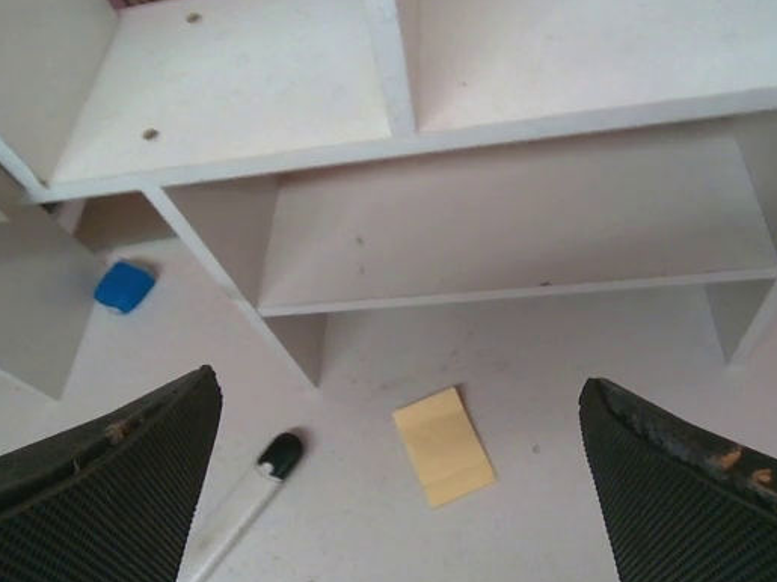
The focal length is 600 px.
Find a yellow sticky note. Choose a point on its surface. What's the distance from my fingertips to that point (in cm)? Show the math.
Where the fingertips would meet: at (399, 386), depth ≈ 14.9 cm
Yellow sticky note: at (453, 468), depth ≈ 42.7 cm
Ahead = object depth - fingertip depth = 42.7 - 14.9 = 27.8 cm
Right of the fingertips ≈ 3.6 cm
Down from the fingertips ≈ 9.1 cm
Distance = sqrt(ahead^2 + right^2 + down^2) = sqrt(27.8^2 + 3.6^2 + 9.1^2) = 29.5 cm
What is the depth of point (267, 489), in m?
0.435
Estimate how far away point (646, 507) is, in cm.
11.0
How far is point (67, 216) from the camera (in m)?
0.651
